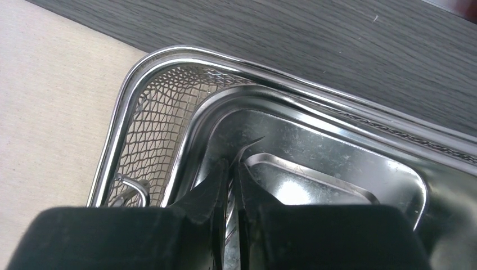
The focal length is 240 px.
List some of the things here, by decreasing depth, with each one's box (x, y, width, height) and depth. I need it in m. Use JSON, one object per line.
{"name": "beige cloth", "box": [0, 0, 145, 268], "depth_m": 0.155}
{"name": "stainless steel tray", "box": [88, 47, 389, 222], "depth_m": 0.150}

